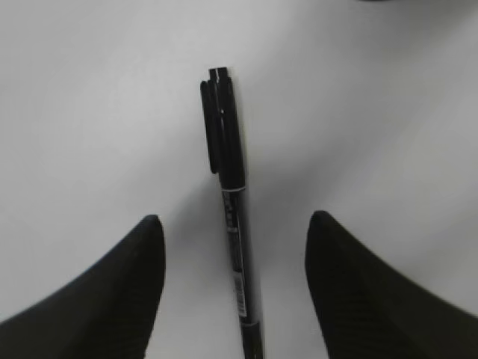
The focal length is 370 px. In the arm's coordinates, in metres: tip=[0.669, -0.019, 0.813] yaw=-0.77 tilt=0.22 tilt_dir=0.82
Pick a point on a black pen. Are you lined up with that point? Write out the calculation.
Black pen: at (225, 147)
Spot straight below the gripper: (236, 209)
Gap right in the image ≈ -0.004 m
Gap up in the image ≈ 0.027 m
Image right, in the arm's axes = (cos(yaw), sin(yaw)) = (cos(-0.77), sin(-0.77)) = (0.718, -0.696)
Image up, in the arm's axes = (-sin(yaw), cos(yaw)) = (0.696, 0.718)
Move = gap right × image right + gap up × image up = -0.004 × (0.718, -0.696) + 0.027 × (0.696, 0.718) = (0.016, 0.022) m
Target = tip + move = (0.669, -0.019) + (0.016, 0.022) = (0.685, 0.003) m
Distance to move = √(0.016² + 0.022²) = 0.027 m
Lined up (within 0.02 m)? 0.027 ≥ 0.02, so no
